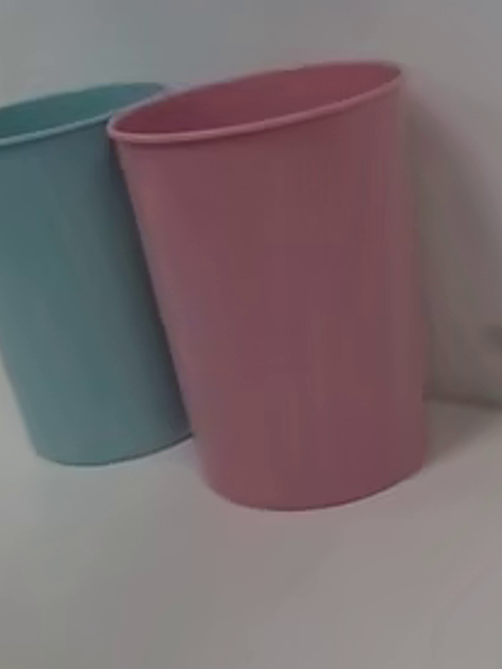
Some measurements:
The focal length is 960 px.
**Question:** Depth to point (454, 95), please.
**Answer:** about 56.8 centimeters

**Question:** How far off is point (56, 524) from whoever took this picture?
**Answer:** about 58.6 centimeters

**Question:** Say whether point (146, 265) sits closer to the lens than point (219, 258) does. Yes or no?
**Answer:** no

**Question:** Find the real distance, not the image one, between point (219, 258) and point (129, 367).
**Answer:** about 15.0 centimeters

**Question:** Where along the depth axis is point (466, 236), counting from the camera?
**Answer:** about 59.8 centimeters

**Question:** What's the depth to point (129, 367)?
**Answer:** about 62.4 centimeters

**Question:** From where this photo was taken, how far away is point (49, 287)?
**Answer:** about 59.9 centimeters

